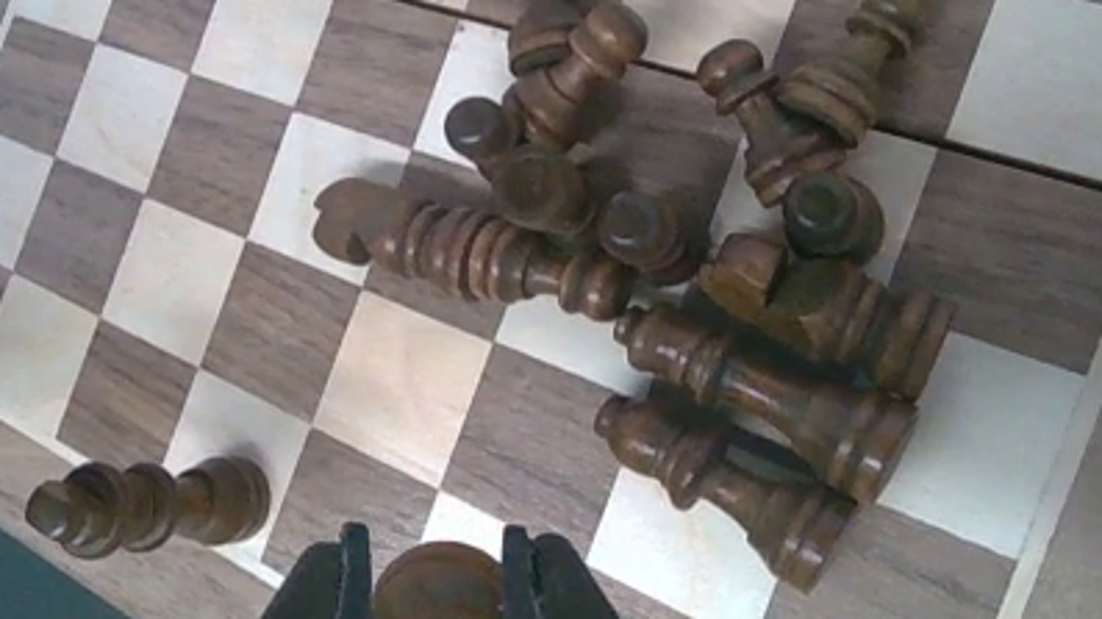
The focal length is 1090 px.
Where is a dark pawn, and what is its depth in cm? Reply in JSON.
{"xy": [792, 523], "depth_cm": 16.4}
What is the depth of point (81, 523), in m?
0.179
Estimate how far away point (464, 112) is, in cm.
18.7
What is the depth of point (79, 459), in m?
0.245
